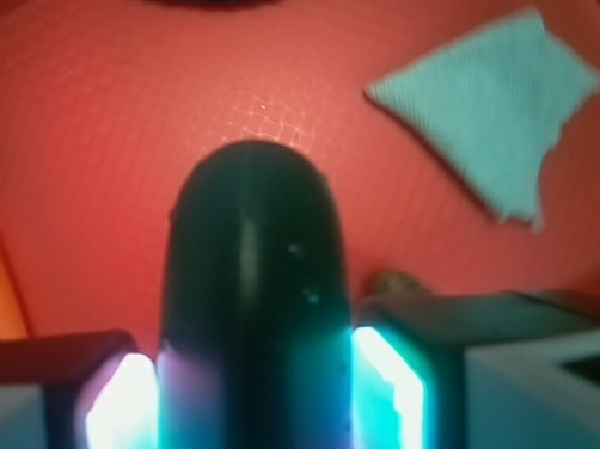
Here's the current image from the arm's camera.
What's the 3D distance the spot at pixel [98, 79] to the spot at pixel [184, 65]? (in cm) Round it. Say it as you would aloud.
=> Four centimetres.
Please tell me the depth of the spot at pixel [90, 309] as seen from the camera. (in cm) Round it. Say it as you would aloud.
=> Nineteen centimetres.
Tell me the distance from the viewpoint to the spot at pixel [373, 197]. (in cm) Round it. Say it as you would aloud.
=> Twenty centimetres.
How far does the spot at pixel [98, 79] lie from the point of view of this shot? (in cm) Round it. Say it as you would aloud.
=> Eighteen centimetres.
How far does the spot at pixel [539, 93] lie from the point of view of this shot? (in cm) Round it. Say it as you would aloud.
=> Twenty centimetres.
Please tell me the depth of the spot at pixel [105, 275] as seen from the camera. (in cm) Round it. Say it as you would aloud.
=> Nineteen centimetres.
